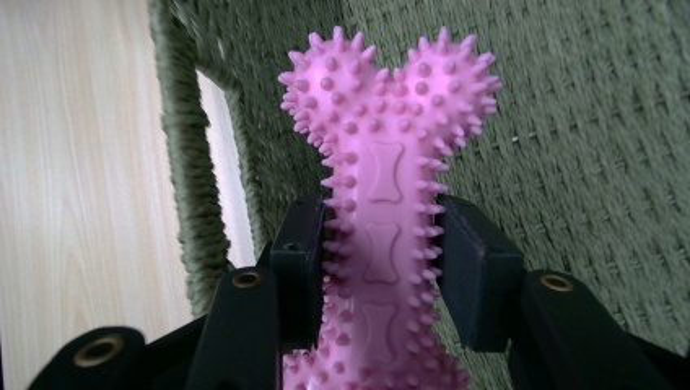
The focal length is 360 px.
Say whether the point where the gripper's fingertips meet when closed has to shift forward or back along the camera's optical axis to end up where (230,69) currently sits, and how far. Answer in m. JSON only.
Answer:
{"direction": "forward", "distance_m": 0.044}

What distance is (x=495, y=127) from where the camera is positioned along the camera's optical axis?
7.84 inches

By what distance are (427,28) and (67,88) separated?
0.897ft

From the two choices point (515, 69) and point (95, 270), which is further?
point (95, 270)

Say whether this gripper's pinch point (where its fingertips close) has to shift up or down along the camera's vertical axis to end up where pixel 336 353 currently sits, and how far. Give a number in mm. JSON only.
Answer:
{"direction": "down", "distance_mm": 28}

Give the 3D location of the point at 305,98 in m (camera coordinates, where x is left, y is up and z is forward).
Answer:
(0.009, 0.022, 0.081)

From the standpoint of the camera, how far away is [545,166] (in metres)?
0.191

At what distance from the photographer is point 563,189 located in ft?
0.618

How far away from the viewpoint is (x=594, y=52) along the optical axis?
0.633 ft

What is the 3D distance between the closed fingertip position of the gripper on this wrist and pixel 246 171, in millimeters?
64

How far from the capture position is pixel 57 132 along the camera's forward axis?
0.270m

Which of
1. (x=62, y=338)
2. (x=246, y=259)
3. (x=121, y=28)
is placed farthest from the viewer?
(x=121, y=28)

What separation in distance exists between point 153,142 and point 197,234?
0.184 m

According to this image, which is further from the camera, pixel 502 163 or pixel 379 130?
pixel 502 163

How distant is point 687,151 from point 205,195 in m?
0.229

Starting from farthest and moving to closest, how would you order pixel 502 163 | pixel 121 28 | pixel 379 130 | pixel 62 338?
pixel 121 28
pixel 62 338
pixel 502 163
pixel 379 130

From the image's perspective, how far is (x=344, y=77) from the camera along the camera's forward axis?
0.079 m

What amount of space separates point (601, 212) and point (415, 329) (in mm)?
162

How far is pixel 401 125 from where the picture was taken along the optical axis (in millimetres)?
77

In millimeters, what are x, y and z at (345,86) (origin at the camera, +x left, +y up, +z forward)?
(0, 24, 79)

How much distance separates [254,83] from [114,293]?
17.8 cm

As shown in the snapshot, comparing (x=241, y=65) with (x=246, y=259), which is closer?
(x=241, y=65)

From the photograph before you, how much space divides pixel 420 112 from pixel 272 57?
17.9cm

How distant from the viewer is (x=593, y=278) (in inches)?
7.12

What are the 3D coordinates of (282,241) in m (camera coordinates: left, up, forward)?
(0.013, -0.010, 0.072)

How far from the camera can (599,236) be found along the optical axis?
18.2 cm

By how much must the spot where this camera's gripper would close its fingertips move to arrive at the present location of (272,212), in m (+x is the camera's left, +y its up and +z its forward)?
(0.041, -0.001, 0.048)
